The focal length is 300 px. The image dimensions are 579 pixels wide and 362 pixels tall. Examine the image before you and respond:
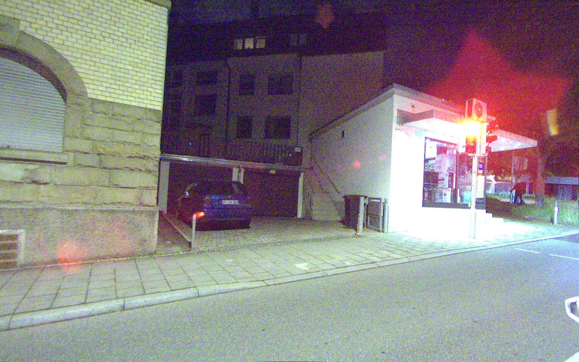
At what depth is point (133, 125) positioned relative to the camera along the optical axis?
5.42m

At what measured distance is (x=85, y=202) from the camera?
508 cm

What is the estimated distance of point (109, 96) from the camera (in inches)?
206

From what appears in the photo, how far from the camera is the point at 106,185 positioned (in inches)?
206

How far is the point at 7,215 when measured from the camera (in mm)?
4540

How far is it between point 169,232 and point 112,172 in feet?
8.64

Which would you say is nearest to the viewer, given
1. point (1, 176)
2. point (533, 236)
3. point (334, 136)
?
point (1, 176)

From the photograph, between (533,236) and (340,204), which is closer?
(533,236)

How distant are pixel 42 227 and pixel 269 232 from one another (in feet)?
15.5

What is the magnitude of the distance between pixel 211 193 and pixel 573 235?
37.7 feet

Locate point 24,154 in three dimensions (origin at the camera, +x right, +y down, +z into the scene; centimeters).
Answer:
(-418, -43, 464)

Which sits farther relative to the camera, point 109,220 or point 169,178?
point 169,178

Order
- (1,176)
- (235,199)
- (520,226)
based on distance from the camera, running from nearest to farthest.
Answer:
(1,176) < (235,199) < (520,226)

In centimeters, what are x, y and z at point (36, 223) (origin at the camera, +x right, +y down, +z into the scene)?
(-405, 61, 471)

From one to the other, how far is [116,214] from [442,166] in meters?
10.4

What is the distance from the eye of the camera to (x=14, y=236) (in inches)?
180

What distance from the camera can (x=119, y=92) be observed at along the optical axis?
17.5 ft

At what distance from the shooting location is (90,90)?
5.11 meters

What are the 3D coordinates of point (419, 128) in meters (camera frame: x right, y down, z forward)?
(4.13, -1.70, 9.61)

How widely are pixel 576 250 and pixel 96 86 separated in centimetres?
1103

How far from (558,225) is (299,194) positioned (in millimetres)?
9913

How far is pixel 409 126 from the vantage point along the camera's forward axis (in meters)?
9.38
